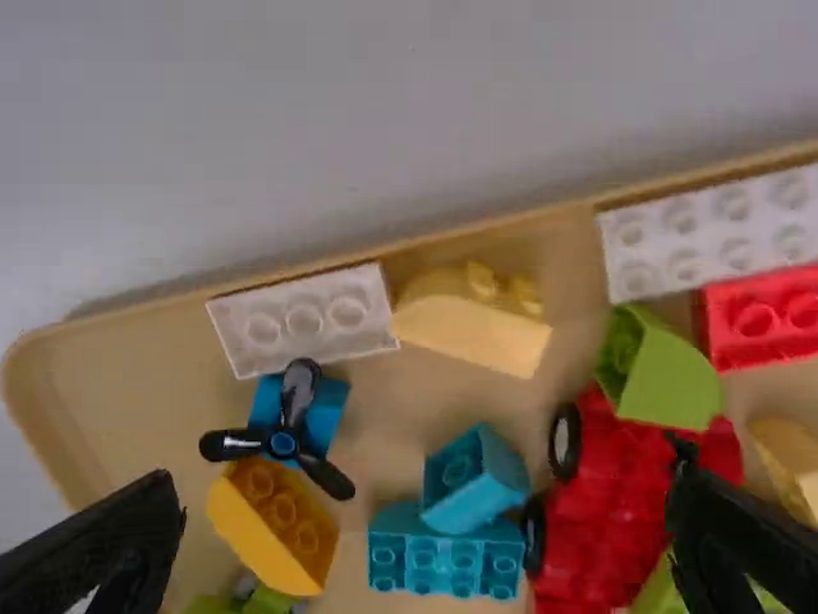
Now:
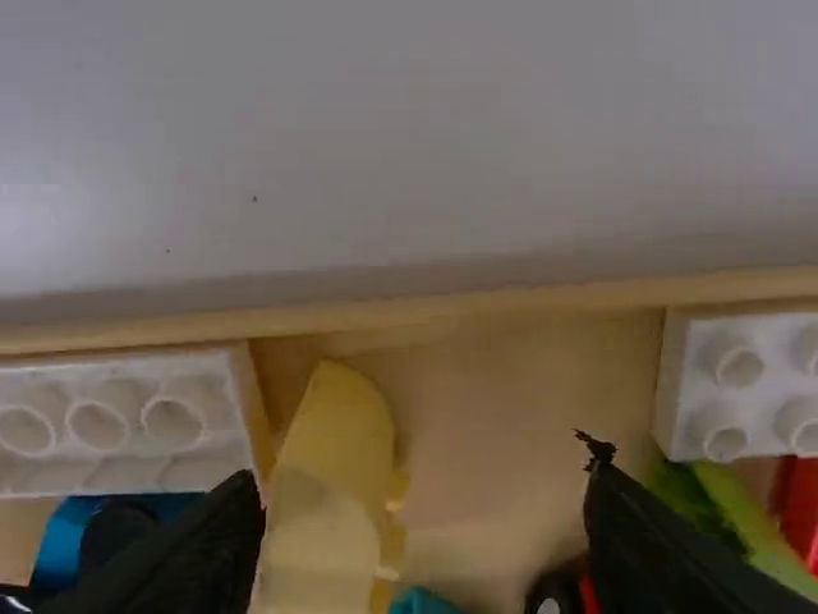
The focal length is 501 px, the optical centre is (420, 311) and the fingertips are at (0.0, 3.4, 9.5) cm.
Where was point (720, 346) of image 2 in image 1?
[620, 226]
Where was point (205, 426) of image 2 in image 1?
[366, 315]
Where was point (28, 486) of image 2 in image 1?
[267, 366]
